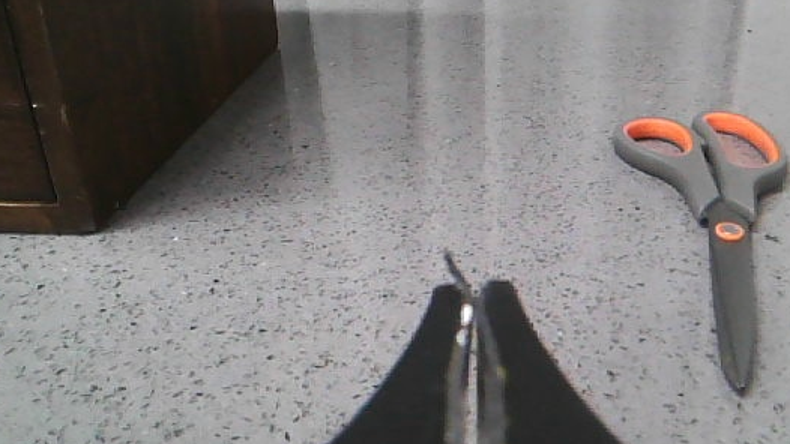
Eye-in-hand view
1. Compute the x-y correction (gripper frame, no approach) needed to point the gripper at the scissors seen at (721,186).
right by 10.7 cm; down by 6.3 cm
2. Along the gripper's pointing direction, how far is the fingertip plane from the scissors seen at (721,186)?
~19.1 cm
